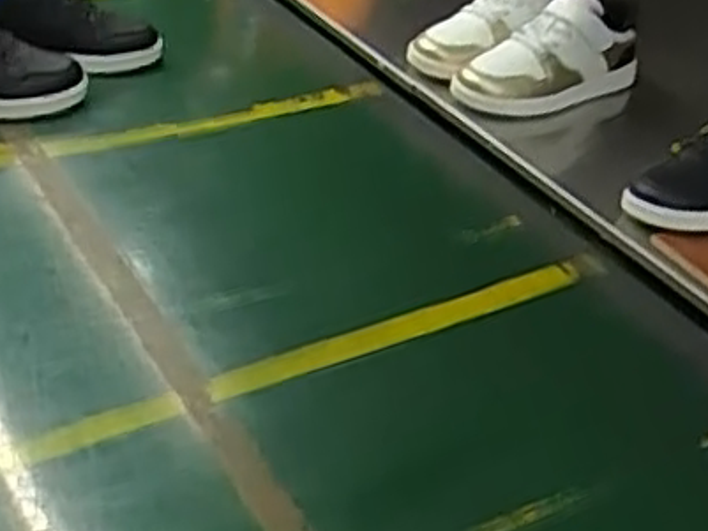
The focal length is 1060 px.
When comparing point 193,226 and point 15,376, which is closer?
point 15,376

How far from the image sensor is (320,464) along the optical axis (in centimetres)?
68.5

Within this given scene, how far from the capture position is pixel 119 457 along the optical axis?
67.4 centimetres

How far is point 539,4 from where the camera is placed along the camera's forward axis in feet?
3.71

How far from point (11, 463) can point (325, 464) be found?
0.20m

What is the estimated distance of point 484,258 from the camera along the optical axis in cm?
89.5

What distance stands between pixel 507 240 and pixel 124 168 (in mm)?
352

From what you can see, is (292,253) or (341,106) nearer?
(292,253)

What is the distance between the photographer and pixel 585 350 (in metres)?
0.81

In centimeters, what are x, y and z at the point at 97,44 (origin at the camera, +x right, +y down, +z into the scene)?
(-26.5, -22.8, 109.9)

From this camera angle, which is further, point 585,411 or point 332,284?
point 332,284

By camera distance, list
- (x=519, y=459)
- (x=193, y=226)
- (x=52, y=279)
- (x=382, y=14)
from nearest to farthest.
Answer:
(x=519, y=459)
(x=52, y=279)
(x=193, y=226)
(x=382, y=14)

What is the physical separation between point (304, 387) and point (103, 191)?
31.2 centimetres

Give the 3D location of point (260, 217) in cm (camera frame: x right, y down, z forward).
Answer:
(-7.7, -3.9, 87.5)

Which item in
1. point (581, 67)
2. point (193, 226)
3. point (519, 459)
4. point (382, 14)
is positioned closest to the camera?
point (519, 459)

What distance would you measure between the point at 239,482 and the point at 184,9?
832 mm

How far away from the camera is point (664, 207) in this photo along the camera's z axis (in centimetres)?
90.6

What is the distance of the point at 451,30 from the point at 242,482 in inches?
25.57

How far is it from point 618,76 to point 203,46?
505mm

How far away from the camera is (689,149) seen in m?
0.93

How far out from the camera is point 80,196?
93.8cm

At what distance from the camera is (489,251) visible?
2.984ft

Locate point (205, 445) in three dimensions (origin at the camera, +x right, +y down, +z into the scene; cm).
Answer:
(-9.5, 11.6, 68.6)
